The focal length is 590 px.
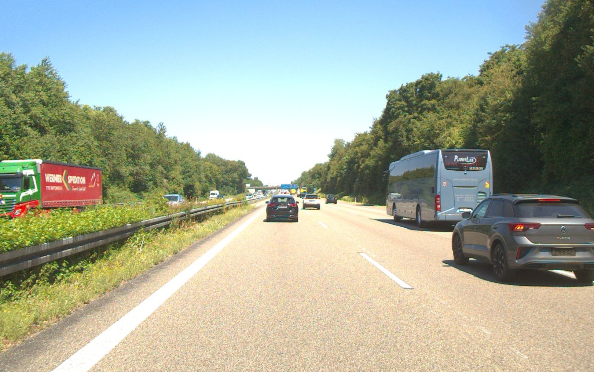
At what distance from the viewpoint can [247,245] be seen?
1753cm

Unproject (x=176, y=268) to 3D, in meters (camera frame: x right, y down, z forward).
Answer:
(-2.49, 1.61, 12.19)

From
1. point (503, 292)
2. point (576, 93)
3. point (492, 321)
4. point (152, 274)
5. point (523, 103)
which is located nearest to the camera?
point (492, 321)

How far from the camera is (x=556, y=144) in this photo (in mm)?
37835

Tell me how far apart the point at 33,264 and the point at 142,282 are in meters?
2.13

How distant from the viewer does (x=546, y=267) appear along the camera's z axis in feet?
30.0

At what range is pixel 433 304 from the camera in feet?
27.5

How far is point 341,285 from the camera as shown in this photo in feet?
33.2

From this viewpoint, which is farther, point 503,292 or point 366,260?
point 366,260

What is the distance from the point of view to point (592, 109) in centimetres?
3278

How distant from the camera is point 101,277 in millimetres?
9239

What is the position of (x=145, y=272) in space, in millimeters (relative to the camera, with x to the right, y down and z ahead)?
(-2990, 1623, 11647)

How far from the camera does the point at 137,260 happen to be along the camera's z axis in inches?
487

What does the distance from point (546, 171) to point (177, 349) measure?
1532 inches

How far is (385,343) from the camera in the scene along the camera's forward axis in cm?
602

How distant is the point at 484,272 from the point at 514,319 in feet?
15.1

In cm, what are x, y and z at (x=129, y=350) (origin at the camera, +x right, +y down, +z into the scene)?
(-164, 154, 579)

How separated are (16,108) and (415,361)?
70057 millimetres

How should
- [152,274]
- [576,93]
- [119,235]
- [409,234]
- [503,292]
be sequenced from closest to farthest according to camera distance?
[503,292]
[152,274]
[119,235]
[409,234]
[576,93]

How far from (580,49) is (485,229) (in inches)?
1129

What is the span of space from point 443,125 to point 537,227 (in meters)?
57.5

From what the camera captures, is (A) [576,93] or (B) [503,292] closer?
(B) [503,292]

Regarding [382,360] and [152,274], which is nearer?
[382,360]
